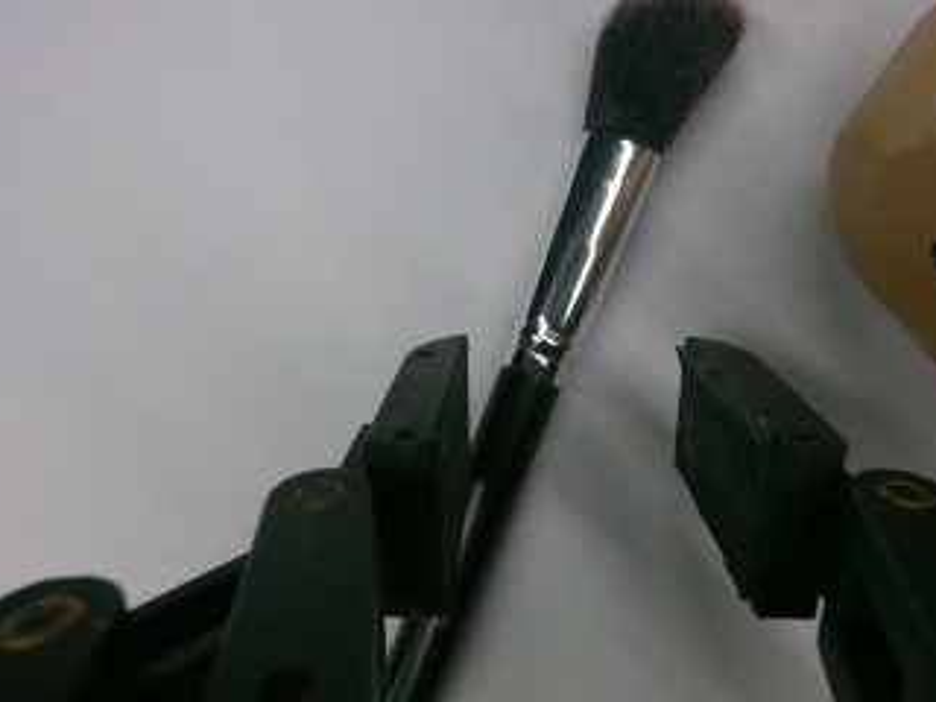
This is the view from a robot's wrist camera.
- Tell me how long the shiny silver ferrule is, end to end.
[A] 9.5 centimeters
[B] 4.5 centimeters
[C] 2.1 centimeters
[D] 1.0 centimeters
- B
- Estimate the camera's range to the shiny silver ferrule.
[A] 11.4 centimeters
[B] 24.4 centimeters
[C] 7.8 centimeters
[D] 16.7 centimeters
- A
- How wide is the shiny silver ferrule, for grasping purposes?
- 1.2 centimeters
- How far from the camera would you say the brush located at (668, 42) is?
[A] 6.5 centimeters
[B] 19.1 centimeters
[C] 11.1 centimeters
- C
